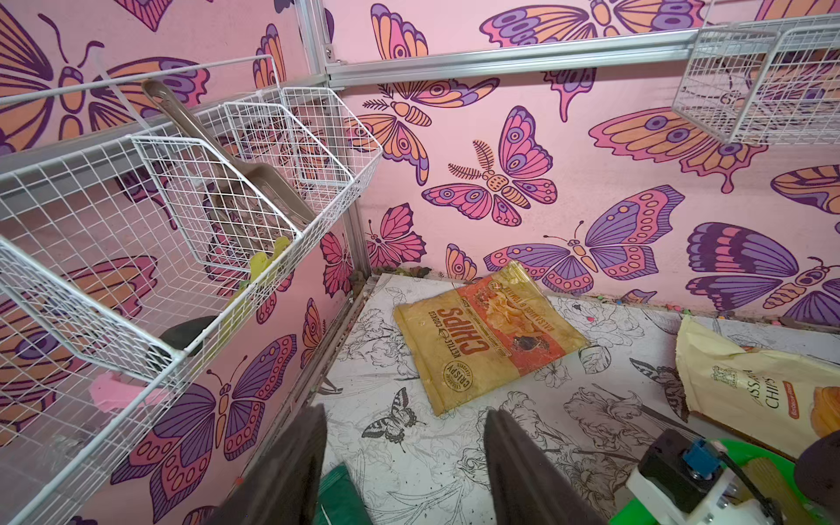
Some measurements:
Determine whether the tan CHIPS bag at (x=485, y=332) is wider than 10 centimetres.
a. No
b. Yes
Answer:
b
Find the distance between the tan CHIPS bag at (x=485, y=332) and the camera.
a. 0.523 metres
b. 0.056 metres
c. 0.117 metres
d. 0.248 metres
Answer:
a
